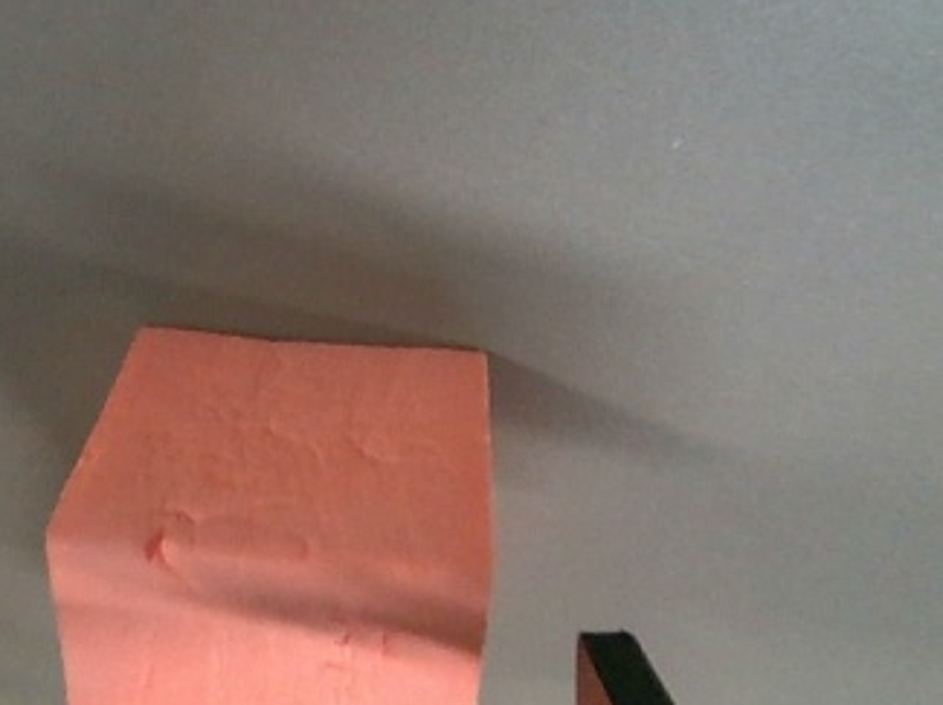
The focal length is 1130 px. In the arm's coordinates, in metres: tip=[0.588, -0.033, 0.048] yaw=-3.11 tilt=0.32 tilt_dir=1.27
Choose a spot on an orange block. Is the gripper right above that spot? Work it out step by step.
Orange block: at (282, 590)
Spot straight below the gripper: (249, 662)
Error right in the picture ~ 0.007 m
Error up in the picture ~ 0.023 m
Picture right, in the arm's axes = (cos(yaw), sin(yaw)) = (cos(-3.11), sin(-3.11)) = (-1.000, -0.032)
Picture up, in the arm's axes = (-sin(yaw), cos(yaw)) = (0.032, -1.000)
Move = error right * picture right + error up * picture up = 0.007 * (-1.000, -0.032) + 0.023 * (0.032, -1.000) = (-0.006, -0.023) m
Goal = tip + move = (0.588, -0.033) + (-0.006, -0.023) = (0.582, -0.056) m
Distance to move = sqrt((-0.006)**2 + (-0.023)**2) = 0.024 m
Lined up (within 0.02 m)? 0.024 >= 0.02, so no
